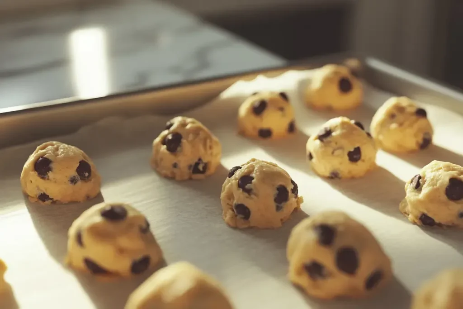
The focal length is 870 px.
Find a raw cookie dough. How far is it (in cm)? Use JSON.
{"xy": [335, 257], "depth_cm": 35.4}
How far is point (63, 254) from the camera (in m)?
0.39
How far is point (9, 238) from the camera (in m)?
0.40
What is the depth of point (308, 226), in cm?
36.4
